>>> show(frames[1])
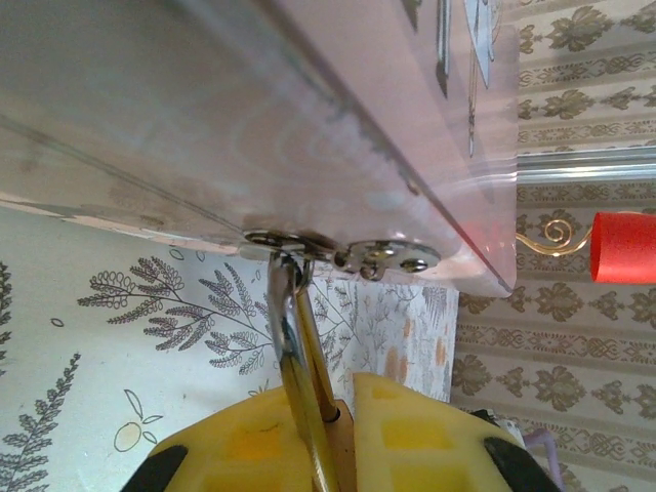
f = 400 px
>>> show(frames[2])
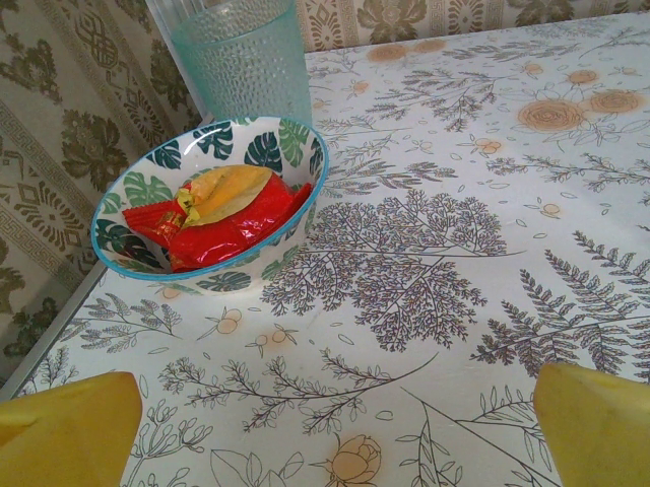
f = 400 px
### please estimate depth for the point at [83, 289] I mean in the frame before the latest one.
100mm

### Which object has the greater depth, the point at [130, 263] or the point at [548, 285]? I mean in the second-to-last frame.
the point at [548, 285]

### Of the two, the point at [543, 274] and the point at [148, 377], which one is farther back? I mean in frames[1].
the point at [543, 274]

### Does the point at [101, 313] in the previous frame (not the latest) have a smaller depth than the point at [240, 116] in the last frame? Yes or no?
yes

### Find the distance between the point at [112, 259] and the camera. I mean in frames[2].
174mm

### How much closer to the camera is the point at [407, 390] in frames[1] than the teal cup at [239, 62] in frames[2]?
139mm

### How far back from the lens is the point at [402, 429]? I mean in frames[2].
153mm

